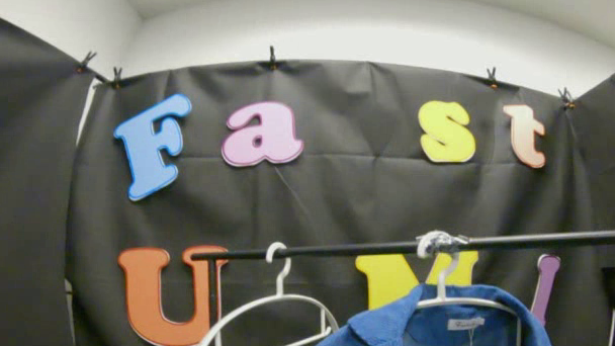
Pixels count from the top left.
Question: Any idea how far the surface at column 140, row 150 is from the surface at column 432, row 70, in cm?
Answer: Approximately 96.8cm

Question: Please verify whether the lens is less than 67cm from the surface at column 140, row 150.
Answer: No

Question: distance camera the surface at column 193, row 116
Answer in cm.
Answer: Approximately 89.5cm

Question: What's the distance from my viewpoint to the surface at column 569, row 154, in cm?
Answer: Approximately 83.0cm

Question: Does the camera see the surface at column 313, row 96 from a shorter distance than the surface at column 183, row 218?
Answer: No

Question: How far away does the surface at column 432, row 70 sit from the point where this was shot, in cm?
Answer: Approximately 102.8cm

Question: Tell me the distance from the camera to the surface at column 295, row 329. Answer in cm.
Answer: Approximately 65.7cm

Question: Estimate how far the surface at column 183, row 218 lies from the surface at column 193, row 116 in the physical scene. Answer in cm.
Answer: Approximately 34.2cm

